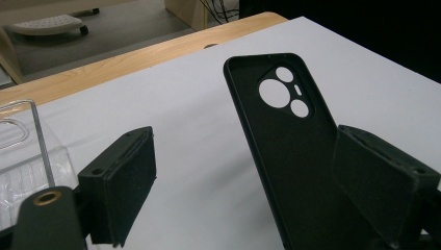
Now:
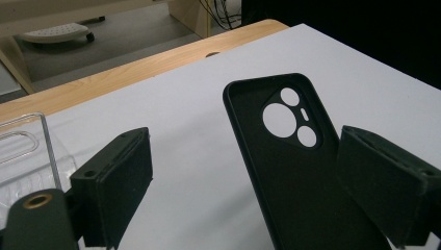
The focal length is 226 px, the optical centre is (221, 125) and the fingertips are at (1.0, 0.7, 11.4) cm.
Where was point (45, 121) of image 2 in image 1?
[35, 108]
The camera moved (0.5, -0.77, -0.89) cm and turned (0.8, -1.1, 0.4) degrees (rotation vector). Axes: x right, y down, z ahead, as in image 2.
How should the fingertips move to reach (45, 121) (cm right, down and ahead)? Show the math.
In image 1: (35, 108)
Lens distortion: small
With the camera's turn undone = (35, 108) rotated by (-0.8, 1.1, -0.4) degrees = (42, 113)
Disparity in y = 113 − 121 = -8 px, too small to triangulate
Depth ≈ 22.4 cm
Right of the camera ≈ -17.6 cm
Down from the camera ≈ -0.4 cm
Offset = (right, down, depth) − fingertips = (-17.6, -0.4, 22.4) − (1.0, 0.7, 11.4) = (-18.6, -1.1, 11.0) cm
Would closing now pinch that exact spot? no
